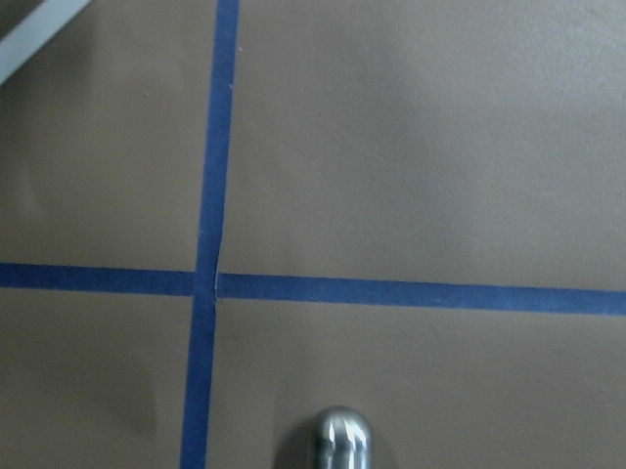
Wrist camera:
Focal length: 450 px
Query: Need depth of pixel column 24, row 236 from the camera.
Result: It's 18.4 centimetres away.
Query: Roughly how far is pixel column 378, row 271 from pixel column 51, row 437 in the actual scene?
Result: Close to 14.2 centimetres.
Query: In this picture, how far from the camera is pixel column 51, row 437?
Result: Roughly 17.4 centimetres.
